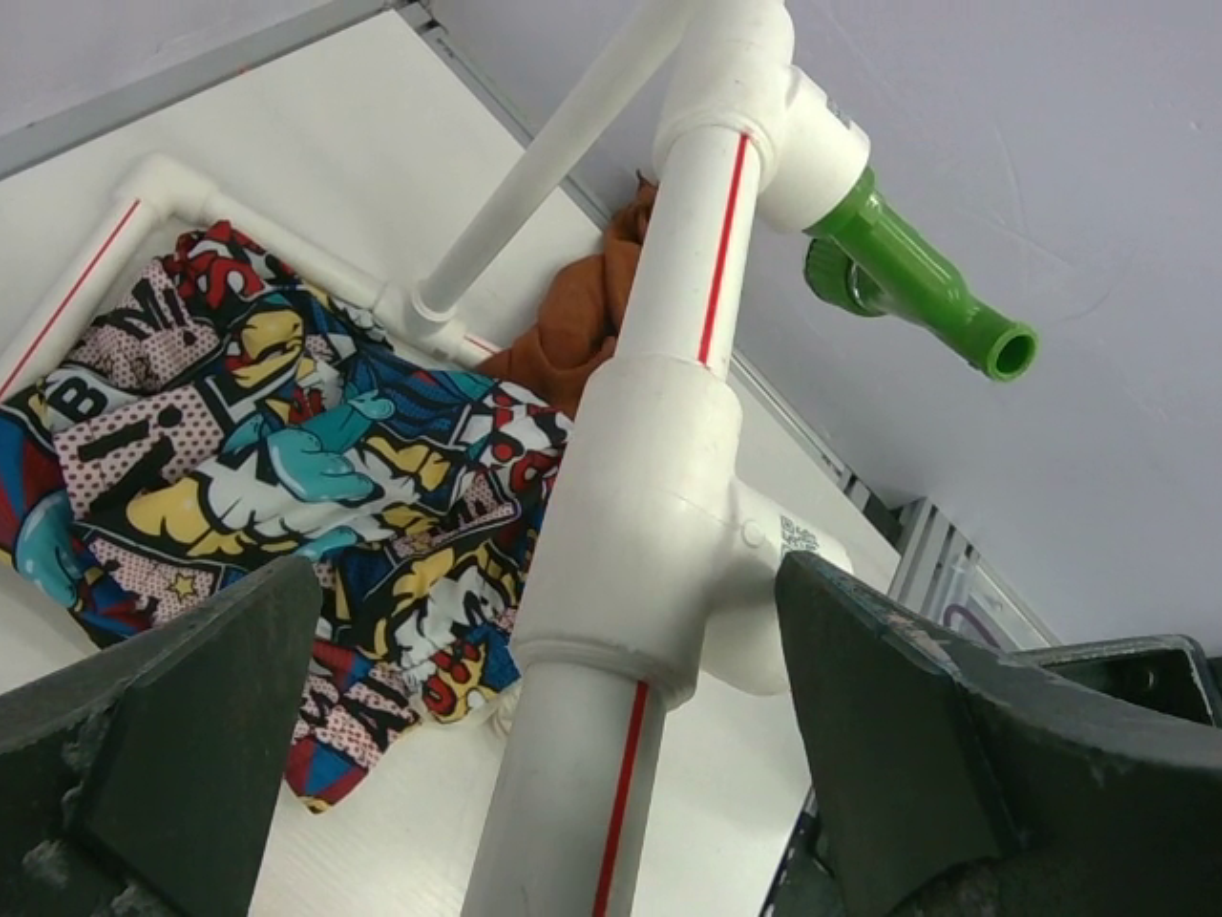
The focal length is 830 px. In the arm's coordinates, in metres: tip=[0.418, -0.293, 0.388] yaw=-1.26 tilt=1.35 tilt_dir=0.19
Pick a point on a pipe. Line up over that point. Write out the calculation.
Pipe: pixel (556, 860)
Where the gripper would land: (542, 564)
Offset right in the picture ≈ -0.003 m
Offset up in the picture ≈ -0.048 m
Picture right, in the arm's axes = (cos(yaw), sin(yaw)) = (cos(-1.26), sin(-1.26)) = (0.306, -0.952)
Picture up, in the arm's axes = (-sin(yaw), cos(yaw)) = (0.952, 0.306)
Move = offset right × picture right + offset up × picture up = -0.003 × (0.306, -0.952) + (-0.048) × (0.952, 0.306) = (-0.047, -0.012) m
New position = tip + move = (0.418, -0.293) + (-0.047, -0.012) = (0.371, -0.305) m
Length of the move = √((-0.047)² + (-0.012)²) = 0.049 m
Lined up to begin with (within 0.02 m)? 0.049 ≥ 0.02, so no
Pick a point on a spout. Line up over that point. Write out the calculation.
Spout: pixel (877, 272)
Where the gripper would land: (542, 564)
Offset right in the picture ≈ 0.133 m
Offset up in the picture ≈ 0.125 m
Picture right, in the arm's axes = (cos(yaw), sin(yaw)) = (cos(-1.26), sin(-1.26)) = (0.306, -0.952)
Picture up, in the arm's axes = (-sin(yaw), cos(yaw)) = (0.952, 0.306)
Move = offset right × picture right + offset up × picture up = 0.133 × (0.306, -0.952) + 0.125 × (0.952, 0.306) = (0.160, -0.088) m
New position = tip + move = (0.418, -0.293) + (0.160, -0.088) = (0.578, -0.381) m
Length of the move = √(0.160² + (-0.088)²) = 0.183 m
Lined up to begin with (within 0.02 m)? 0.183 ≥ 0.02, so no
